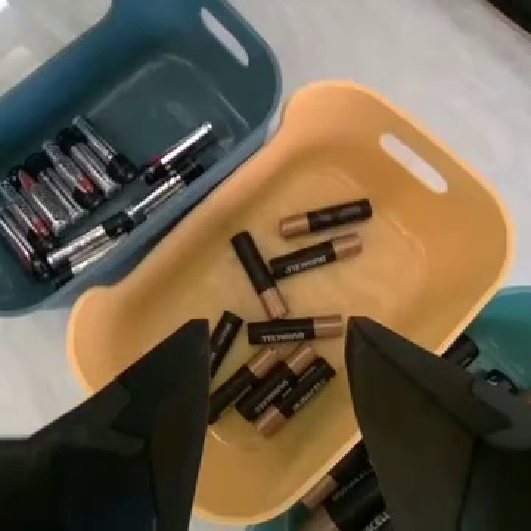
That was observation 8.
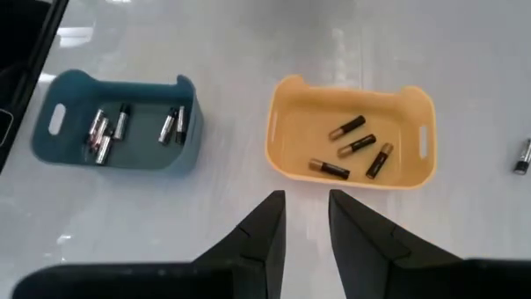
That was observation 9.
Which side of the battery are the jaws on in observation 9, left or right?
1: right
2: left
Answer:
2: left
